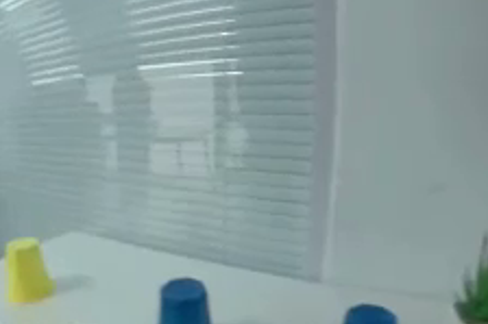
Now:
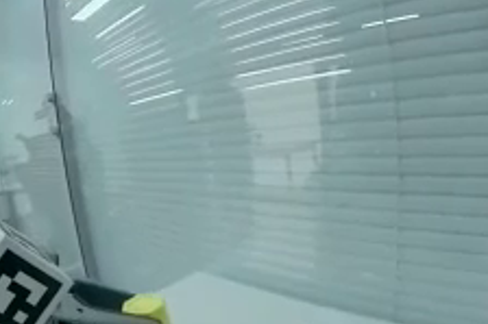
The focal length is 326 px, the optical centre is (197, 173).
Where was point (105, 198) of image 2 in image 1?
out of view
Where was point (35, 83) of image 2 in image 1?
out of view
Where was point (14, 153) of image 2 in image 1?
out of view
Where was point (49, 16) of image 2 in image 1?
out of view
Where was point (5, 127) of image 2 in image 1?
out of view
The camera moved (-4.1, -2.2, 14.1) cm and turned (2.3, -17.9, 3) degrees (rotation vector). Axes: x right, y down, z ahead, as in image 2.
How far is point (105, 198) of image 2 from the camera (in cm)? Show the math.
In image 1: out of view, so can't triangulate
Depth by eye ≈ 87.5 cm
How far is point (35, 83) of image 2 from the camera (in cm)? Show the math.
In image 1: out of view, so can't triangulate
Depth by eye ≈ 106.9 cm
